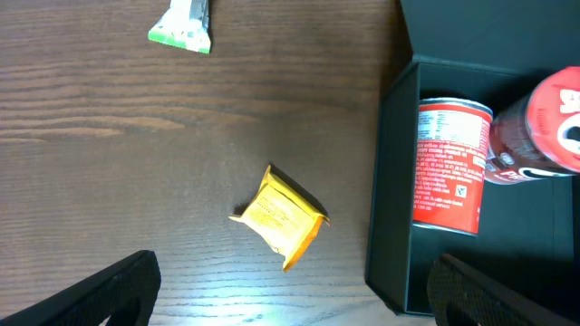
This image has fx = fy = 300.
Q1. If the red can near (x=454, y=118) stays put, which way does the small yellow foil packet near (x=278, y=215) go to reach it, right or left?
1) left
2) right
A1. 2

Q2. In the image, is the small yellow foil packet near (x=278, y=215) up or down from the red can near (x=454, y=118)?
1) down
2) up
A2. 1

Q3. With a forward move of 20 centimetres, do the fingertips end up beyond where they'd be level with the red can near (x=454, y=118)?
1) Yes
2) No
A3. 1

